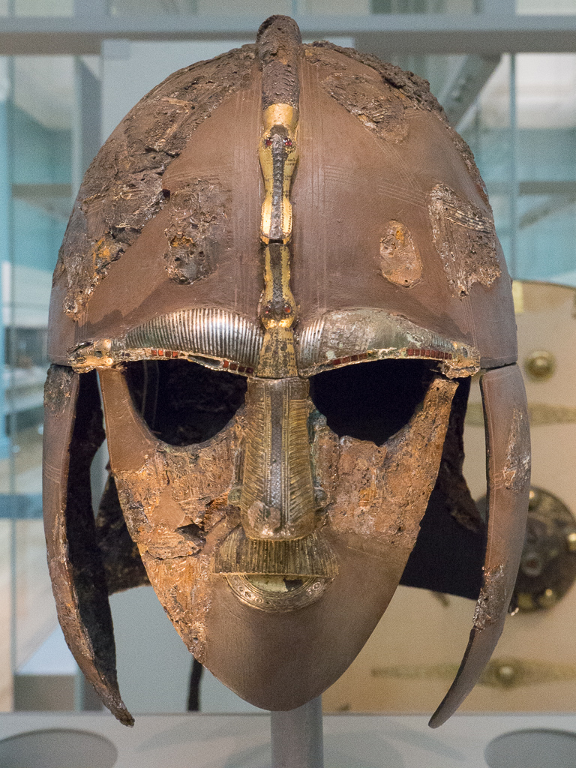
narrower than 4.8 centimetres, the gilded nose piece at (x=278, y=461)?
yes
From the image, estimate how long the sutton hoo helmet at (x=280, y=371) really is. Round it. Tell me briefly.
around 32 centimetres
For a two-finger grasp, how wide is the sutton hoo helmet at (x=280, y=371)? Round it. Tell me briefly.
About 22 centimetres.
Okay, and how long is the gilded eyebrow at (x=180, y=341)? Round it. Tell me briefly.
I'd put the gilded eyebrow at (x=180, y=341) at 9 centimetres.
